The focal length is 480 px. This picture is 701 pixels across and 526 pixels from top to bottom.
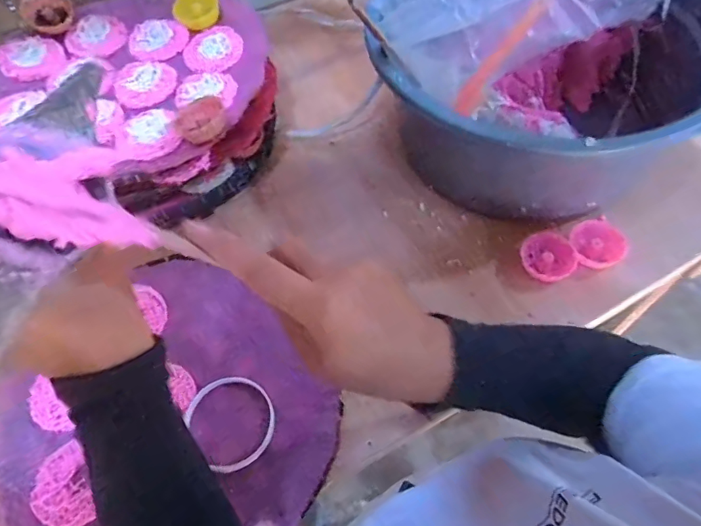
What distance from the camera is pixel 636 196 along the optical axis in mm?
577

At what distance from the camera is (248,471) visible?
460 millimetres

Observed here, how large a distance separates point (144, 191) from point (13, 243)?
379mm

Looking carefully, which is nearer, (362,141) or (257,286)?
(257,286)

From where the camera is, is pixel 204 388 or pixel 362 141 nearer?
pixel 204 388

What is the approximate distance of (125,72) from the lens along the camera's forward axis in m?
0.616

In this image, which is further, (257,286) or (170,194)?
(170,194)

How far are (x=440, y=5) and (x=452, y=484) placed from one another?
1.658ft

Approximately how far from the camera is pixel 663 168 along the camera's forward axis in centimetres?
58.4

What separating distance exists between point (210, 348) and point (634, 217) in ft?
1.727

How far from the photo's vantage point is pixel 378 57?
0.520 metres

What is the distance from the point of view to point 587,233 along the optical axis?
55.8 cm

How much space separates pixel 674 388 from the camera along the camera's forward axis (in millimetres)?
295

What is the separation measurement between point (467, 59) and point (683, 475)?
526 millimetres

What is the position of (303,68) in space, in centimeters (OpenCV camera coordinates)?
(-7.5, -31.1, 76.6)

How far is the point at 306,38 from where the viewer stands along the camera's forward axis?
788mm

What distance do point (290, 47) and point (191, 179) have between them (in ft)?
1.132

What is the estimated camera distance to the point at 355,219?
604 millimetres

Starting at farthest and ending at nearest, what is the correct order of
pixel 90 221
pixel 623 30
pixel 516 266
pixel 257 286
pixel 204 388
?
1. pixel 623 30
2. pixel 516 266
3. pixel 204 388
4. pixel 257 286
5. pixel 90 221

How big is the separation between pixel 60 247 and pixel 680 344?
5.646ft

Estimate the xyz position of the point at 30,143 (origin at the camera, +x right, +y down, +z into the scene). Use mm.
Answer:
(-158, -59, 242)

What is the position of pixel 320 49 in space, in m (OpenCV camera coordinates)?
(-0.048, -0.348, 0.781)

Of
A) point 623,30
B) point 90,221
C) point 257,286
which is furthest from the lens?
point 623,30
